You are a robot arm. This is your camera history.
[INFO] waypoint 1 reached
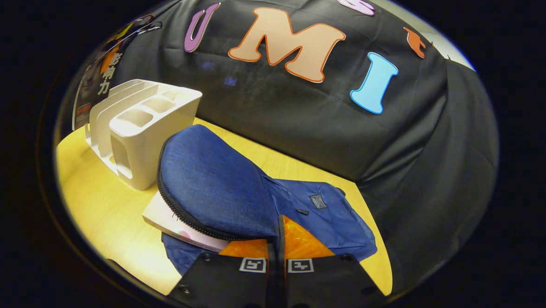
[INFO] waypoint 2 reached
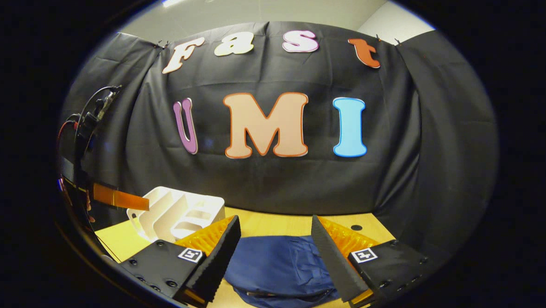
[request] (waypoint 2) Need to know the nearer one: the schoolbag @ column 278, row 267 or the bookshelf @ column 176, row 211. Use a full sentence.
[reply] Comparing the schoolbag @ column 278, row 267 and the bookshelf @ column 176, row 211, the smaller distance from the camera belongs to the schoolbag.
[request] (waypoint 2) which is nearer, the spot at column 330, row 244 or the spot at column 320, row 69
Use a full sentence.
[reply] Between the spot at column 320, row 69 and the spot at column 330, row 244, the nearer to the camera turns out to be the spot at column 330, row 244.
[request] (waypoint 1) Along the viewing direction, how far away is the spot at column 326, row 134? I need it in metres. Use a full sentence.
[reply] The range from the camera to the spot at column 326, row 134 is 0.563 meters.
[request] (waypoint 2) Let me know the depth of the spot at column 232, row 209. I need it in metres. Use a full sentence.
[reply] From where the picture was taken, the spot at column 232, row 209 is about 0.704 meters away.
